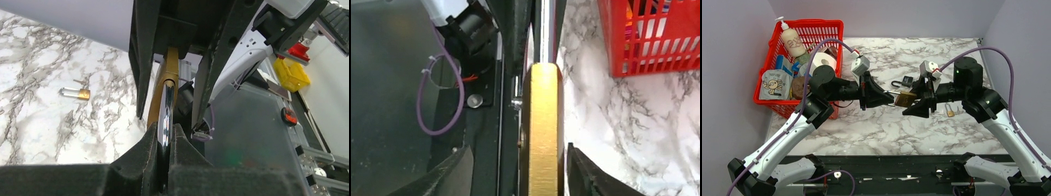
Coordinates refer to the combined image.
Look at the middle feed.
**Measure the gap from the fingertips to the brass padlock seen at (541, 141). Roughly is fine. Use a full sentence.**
The gap from the gripper tips to the brass padlock seen at (541, 141) is around 6 cm.

